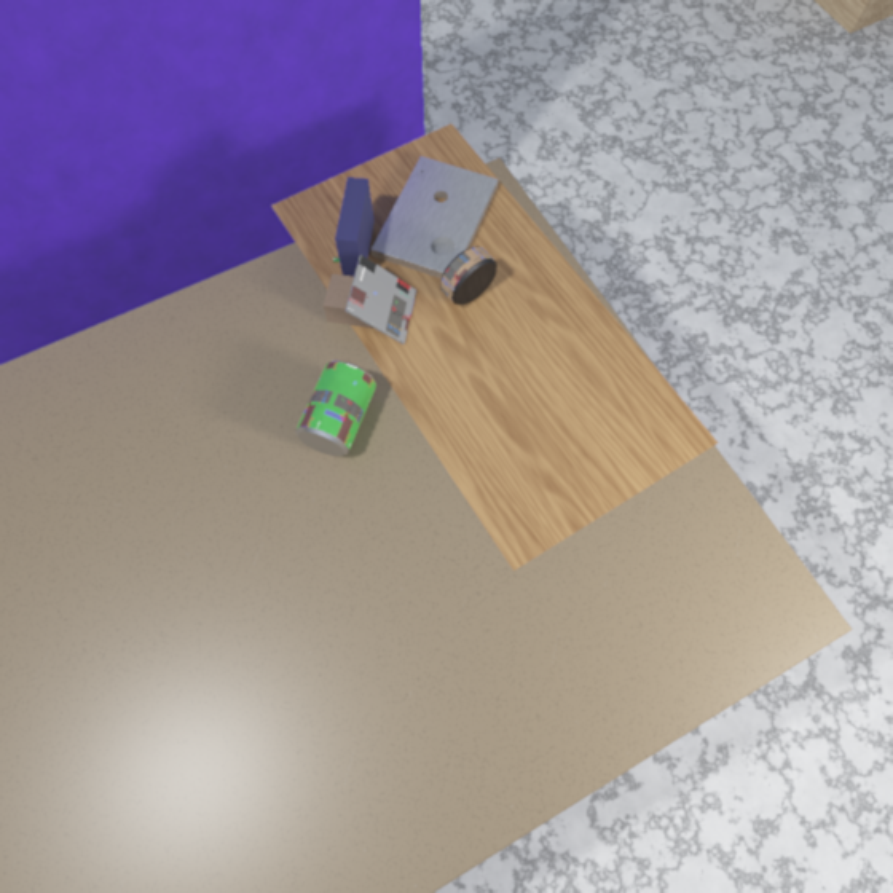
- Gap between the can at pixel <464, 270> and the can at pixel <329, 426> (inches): 6.7
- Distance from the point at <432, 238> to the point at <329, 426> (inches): 14.6
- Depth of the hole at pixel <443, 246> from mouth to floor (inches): 0.5
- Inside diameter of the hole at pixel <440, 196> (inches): 0.9
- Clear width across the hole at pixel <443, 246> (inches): 1.4
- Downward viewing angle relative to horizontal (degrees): 67
